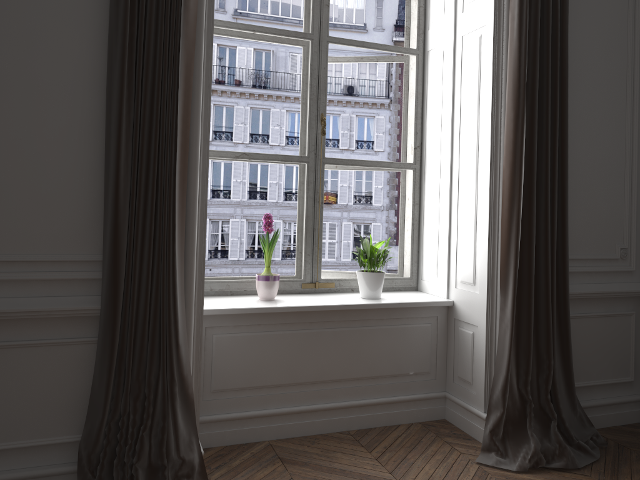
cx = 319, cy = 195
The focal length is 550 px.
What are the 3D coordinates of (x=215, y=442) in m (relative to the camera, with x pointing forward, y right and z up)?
(2.74, -0.52, -1.23)

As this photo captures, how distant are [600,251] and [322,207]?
1.63 meters

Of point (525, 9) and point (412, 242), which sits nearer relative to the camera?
point (525, 9)

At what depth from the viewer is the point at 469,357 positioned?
303 cm

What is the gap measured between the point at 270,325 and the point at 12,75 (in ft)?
5.39

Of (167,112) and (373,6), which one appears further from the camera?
(373,6)

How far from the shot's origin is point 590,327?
124 inches

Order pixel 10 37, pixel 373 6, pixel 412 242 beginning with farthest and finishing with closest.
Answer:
pixel 373 6 → pixel 412 242 → pixel 10 37

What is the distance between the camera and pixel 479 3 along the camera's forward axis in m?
3.07

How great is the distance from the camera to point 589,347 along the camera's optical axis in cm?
315

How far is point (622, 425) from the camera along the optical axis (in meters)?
3.19

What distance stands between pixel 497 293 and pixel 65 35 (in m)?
2.37

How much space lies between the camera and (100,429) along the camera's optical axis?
6.95ft

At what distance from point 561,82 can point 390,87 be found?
359 centimetres

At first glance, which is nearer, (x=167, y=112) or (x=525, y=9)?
(x=167, y=112)

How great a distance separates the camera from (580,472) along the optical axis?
2590 mm

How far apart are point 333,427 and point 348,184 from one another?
368 cm

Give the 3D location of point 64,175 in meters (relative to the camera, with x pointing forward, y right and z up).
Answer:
(2.21, -1.02, 0.08)

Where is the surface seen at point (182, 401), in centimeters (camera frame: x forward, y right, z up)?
(225, -56, -84)

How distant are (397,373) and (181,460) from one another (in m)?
1.37

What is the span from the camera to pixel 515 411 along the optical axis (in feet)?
9.10

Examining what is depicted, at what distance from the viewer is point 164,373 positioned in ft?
7.19

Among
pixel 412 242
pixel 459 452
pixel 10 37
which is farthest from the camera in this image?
pixel 412 242
